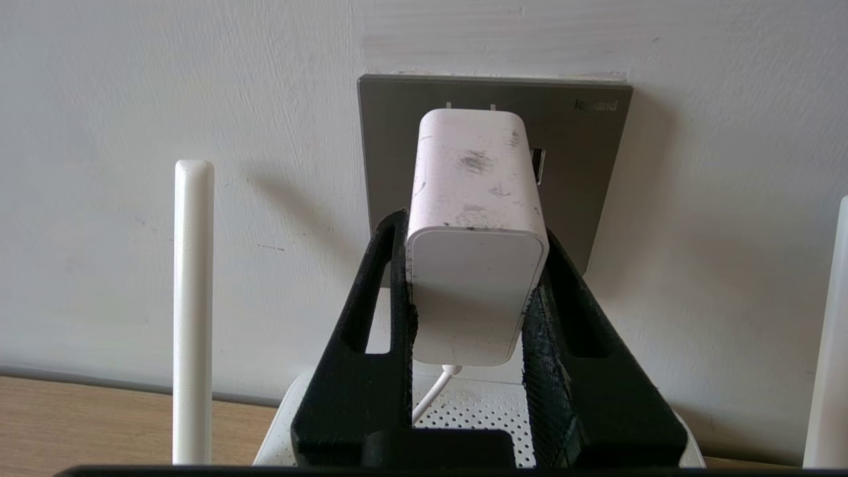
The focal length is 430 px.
Prompt: What is the maximum extent of the adapter?
Response: 7 cm.

Prompt: Of the adapter and the router, which has the smaller depth?
Response: The adapter.

Prompt: Quick one: is the adapter under 5 cm wide?
Response: Yes.

